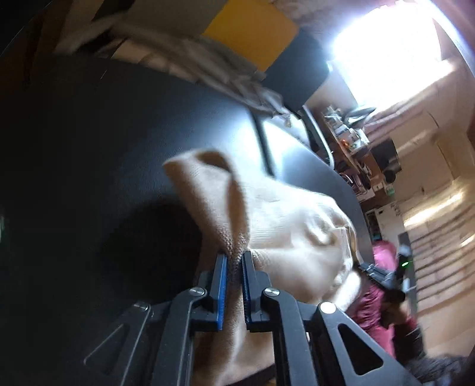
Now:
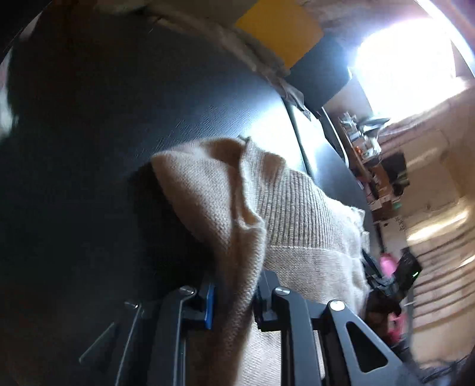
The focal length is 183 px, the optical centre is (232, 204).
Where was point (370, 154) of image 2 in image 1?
[358, 145]
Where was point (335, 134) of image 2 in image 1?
[318, 131]
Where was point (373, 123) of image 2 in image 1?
[358, 114]
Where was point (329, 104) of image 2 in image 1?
[311, 101]
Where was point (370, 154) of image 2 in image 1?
[358, 146]
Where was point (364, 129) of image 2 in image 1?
[350, 121]
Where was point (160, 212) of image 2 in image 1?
[129, 287]
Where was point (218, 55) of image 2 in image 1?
[177, 83]
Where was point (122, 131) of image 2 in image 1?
[86, 221]
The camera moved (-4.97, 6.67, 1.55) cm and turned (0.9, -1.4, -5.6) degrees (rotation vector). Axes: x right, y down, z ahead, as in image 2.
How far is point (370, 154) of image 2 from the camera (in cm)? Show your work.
Match in image 1: (358, 146)
Lens distortion: too large to triangulate
Depth by eye ≈ 130.0 cm
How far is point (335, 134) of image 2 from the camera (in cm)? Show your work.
Match in image 1: (318, 131)
Lens distortion: too large to triangulate
Depth by eye ≈ 87.5 cm
